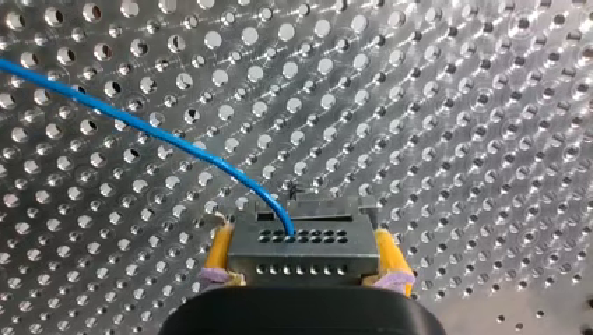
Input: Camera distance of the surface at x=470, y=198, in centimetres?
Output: 27.6 centimetres
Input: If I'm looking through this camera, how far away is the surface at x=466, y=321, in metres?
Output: 0.317 metres
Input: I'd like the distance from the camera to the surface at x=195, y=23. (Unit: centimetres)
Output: 22.6 centimetres
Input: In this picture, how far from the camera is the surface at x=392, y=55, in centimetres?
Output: 23.7 centimetres
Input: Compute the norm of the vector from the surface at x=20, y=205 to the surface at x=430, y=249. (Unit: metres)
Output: 0.267 metres
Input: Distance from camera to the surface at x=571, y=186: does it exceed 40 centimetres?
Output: No
